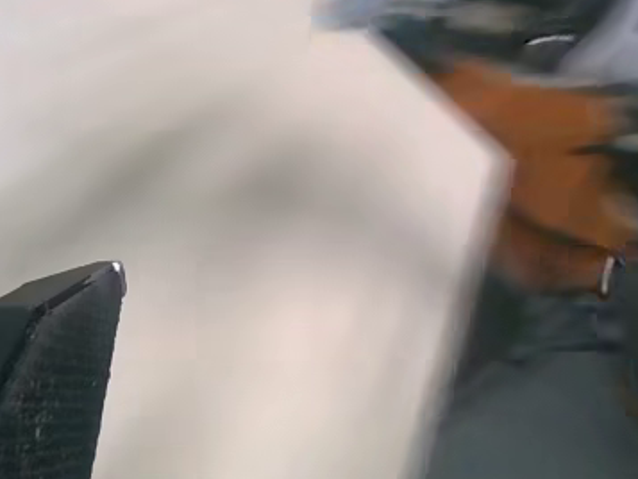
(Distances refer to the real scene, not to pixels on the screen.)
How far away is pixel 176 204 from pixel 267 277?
5.2cm

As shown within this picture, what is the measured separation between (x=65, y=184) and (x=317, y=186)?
0.531ft

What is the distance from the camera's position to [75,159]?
28.7 cm

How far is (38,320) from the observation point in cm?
7.5

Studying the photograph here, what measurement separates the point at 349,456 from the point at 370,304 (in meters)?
0.097

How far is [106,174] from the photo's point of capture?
0.962ft

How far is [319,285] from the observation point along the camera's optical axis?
1.120ft

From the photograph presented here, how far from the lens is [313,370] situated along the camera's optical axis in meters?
0.298

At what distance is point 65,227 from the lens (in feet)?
0.850

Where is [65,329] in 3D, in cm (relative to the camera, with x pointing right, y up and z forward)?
(-2.9, -1.0, 8.0)

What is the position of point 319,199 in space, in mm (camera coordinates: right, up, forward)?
(0, 23, 394)

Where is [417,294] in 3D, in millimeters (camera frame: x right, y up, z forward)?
(54, -30, 392)

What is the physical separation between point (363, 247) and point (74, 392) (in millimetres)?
313

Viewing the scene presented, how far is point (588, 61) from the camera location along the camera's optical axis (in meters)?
0.257

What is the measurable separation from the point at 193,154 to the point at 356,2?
0.156 metres

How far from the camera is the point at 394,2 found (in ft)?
0.709

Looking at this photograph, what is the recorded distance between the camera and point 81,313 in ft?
0.284
